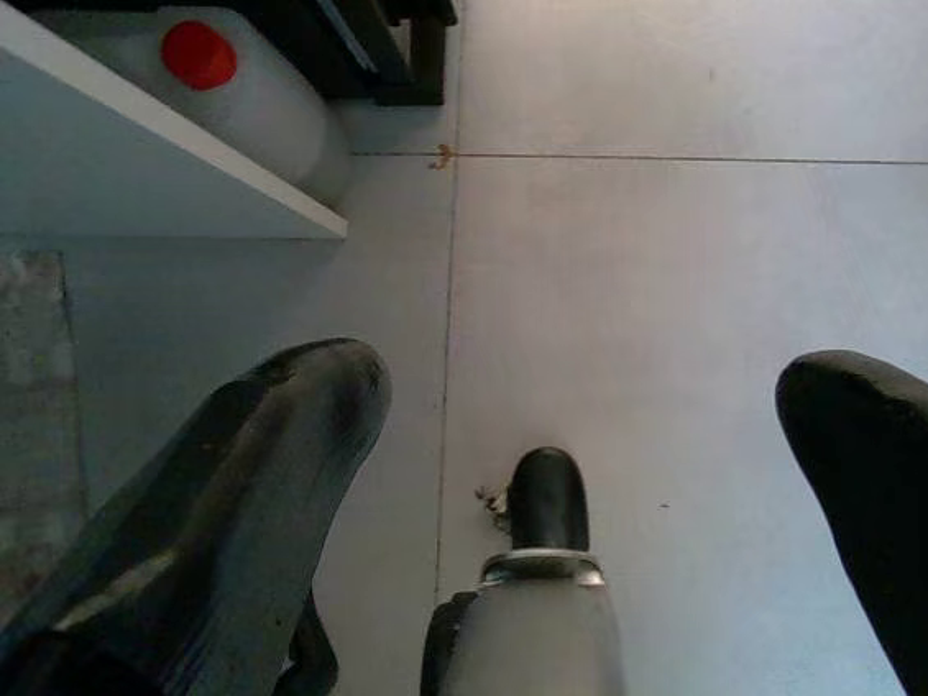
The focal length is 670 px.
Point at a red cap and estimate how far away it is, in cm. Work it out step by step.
Pixel: (206, 63)
Edges: (177, 78), (220, 35)
Size in the image = √((220 − 177)² + (78 − 35)²) = 61 px
Actual size ≈ 4.1 cm
Depth = focal length × actual size ÷ size in the image = 670 × 4.1 ÷ 61 = 45.0 cm
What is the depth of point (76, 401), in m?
0.676
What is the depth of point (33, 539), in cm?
66.9
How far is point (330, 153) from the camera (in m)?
0.614
